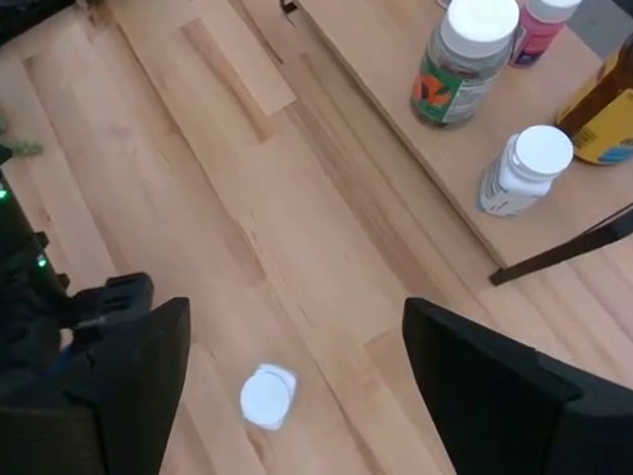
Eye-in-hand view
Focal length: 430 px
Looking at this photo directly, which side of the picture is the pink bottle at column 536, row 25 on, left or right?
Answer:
right
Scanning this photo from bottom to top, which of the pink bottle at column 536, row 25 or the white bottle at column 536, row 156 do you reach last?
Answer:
the pink bottle
